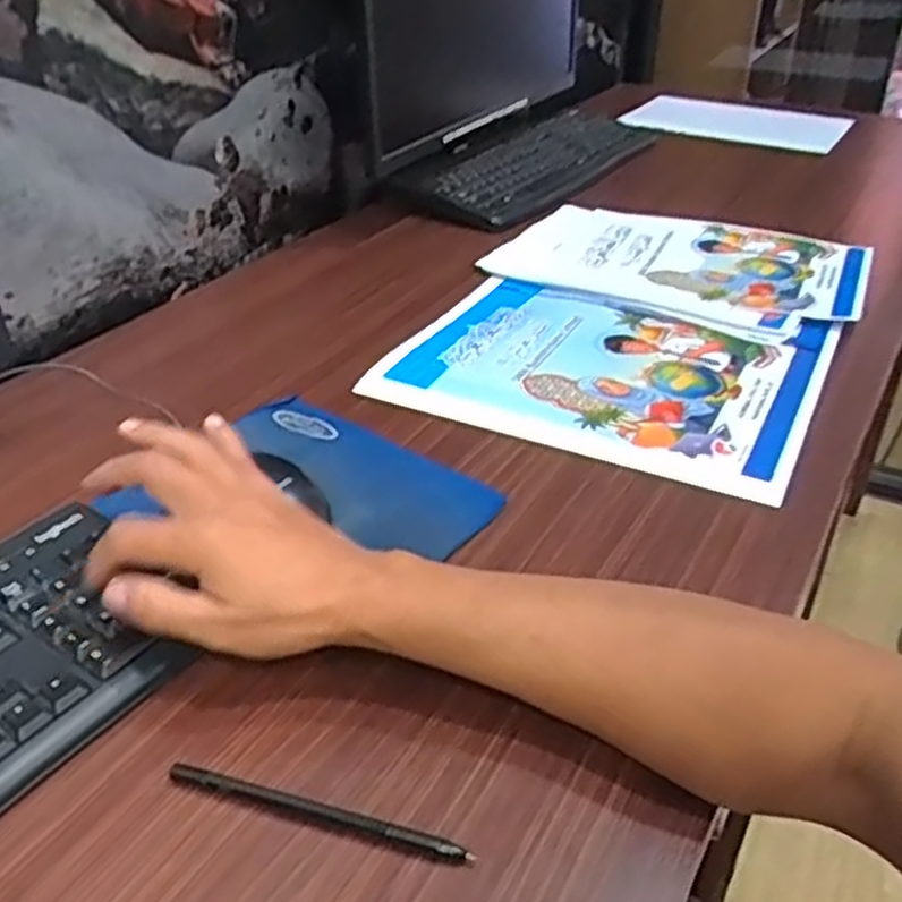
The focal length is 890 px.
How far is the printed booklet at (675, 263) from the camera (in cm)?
89.9
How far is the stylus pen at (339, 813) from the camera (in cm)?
38.2
